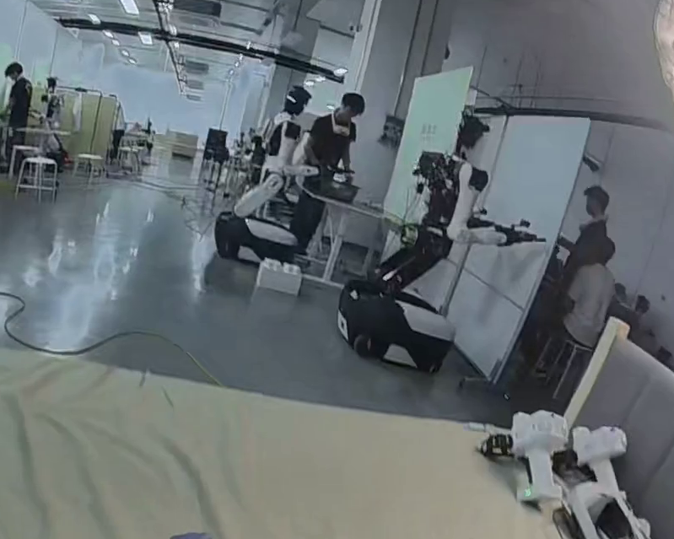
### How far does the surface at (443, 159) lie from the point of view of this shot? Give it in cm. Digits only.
276.4

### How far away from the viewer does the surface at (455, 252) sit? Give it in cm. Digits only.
388.4

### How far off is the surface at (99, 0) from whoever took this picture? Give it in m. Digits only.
5.758

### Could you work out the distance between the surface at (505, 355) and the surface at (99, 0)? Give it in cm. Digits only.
675.6

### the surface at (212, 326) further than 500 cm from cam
No.

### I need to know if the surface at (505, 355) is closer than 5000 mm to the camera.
Yes.

